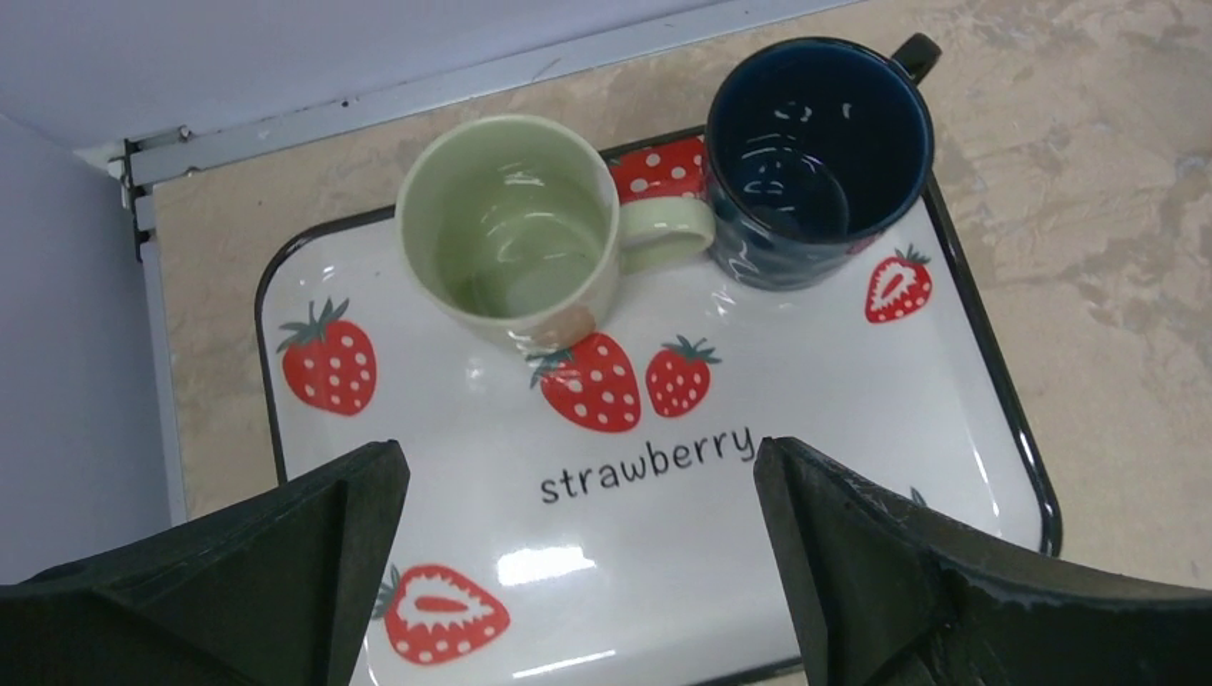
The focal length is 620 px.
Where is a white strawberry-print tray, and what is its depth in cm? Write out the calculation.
Position in the image: (582, 575)
Edges: (278, 459), (1025, 424)
Span in pixels = √((1025 - 278)² + (459 - 424)²) = 748 px
Real span ≈ 36.2 cm
Depth = focal length × real span / span in pixels = 620 × 36.2 / 748 = 30.0 cm
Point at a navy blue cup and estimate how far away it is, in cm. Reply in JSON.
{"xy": [818, 139], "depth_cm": 30.0}
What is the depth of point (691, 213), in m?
0.246
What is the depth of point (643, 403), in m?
0.310
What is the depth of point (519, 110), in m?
0.345
